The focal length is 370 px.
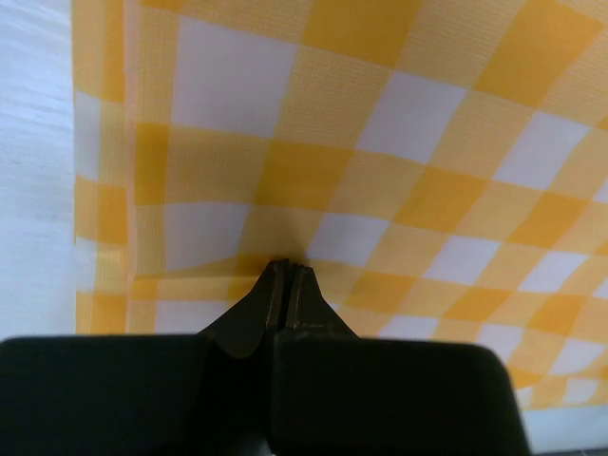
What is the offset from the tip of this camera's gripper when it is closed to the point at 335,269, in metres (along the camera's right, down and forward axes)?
(0.019, -0.002, -0.001)

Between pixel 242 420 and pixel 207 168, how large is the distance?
7.3cm

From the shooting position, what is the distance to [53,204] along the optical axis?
111 millimetres

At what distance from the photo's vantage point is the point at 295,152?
0.375ft

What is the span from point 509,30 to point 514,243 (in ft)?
0.292

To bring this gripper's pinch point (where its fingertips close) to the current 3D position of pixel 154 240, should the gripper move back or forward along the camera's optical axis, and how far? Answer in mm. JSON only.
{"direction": "back", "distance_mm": 26}

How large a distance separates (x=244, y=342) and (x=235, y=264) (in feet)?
0.217

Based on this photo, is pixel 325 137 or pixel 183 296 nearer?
pixel 325 137

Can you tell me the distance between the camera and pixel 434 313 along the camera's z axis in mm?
179

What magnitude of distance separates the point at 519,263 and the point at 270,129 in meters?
0.129

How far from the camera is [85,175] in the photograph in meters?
0.107

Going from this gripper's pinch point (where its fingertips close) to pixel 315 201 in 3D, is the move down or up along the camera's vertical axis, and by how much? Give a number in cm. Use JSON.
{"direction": "up", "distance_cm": 2.7}

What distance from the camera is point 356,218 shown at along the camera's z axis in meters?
0.135

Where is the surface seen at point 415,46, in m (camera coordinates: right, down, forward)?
(0.030, -0.050, 0.101)

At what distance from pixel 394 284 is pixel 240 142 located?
0.092m

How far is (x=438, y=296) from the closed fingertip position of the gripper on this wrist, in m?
0.073

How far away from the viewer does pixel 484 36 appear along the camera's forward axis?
10.2 cm

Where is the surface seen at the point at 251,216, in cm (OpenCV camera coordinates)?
(-1.8, -0.5, 12.6)

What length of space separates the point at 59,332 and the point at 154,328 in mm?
37

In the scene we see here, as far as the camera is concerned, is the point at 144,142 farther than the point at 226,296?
No

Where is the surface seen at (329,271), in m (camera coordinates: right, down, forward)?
(0.010, 0.016, 0.149)

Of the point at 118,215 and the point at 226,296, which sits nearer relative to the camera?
the point at 118,215

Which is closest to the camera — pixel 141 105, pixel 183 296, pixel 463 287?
pixel 141 105

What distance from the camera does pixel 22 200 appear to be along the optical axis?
0.108 meters

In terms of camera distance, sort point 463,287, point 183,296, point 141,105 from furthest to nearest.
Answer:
point 463,287 > point 183,296 > point 141,105

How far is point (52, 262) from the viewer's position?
4.95 inches

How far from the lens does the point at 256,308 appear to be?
0.098 metres
